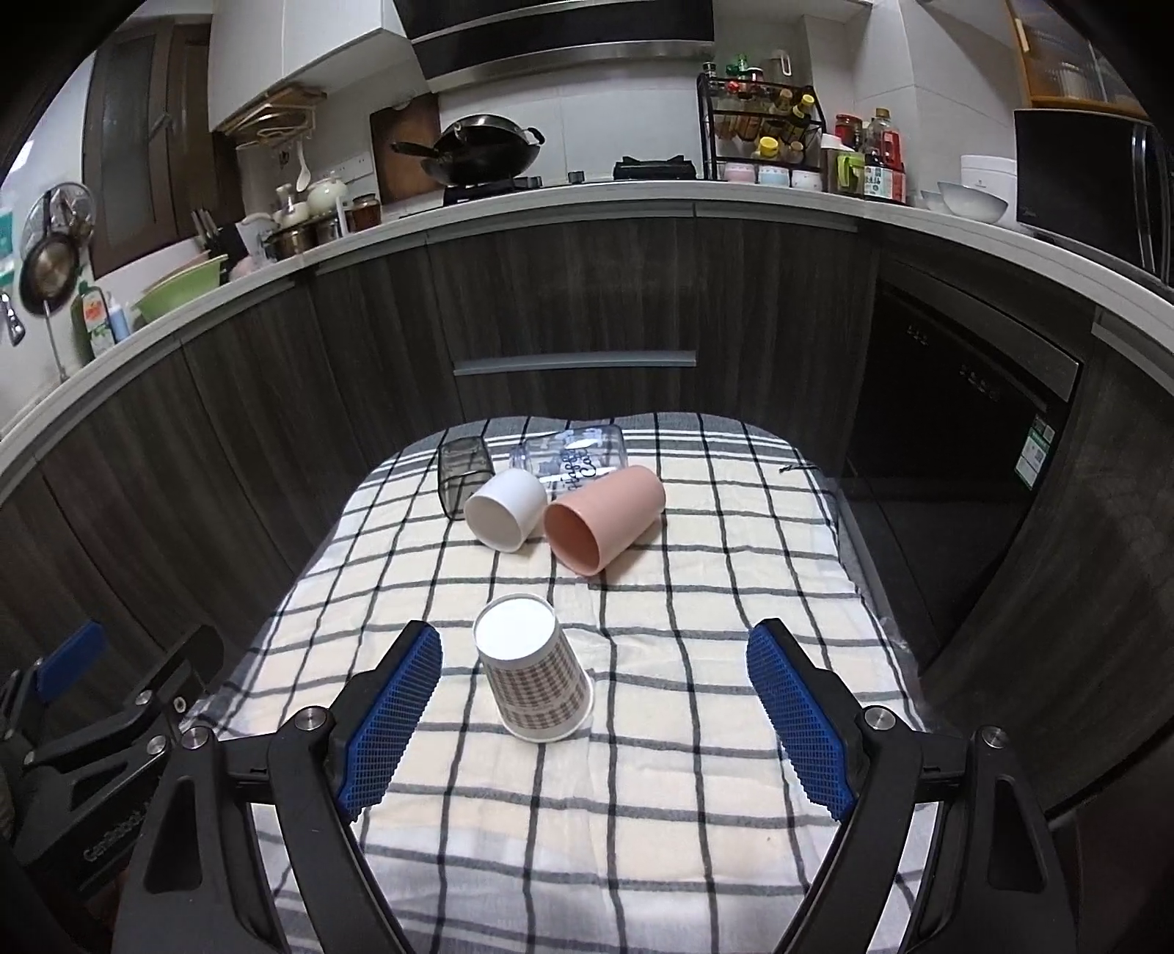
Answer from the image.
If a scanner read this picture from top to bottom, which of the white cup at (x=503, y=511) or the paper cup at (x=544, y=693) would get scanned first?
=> the white cup
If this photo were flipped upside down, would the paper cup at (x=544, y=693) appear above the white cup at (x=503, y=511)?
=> yes
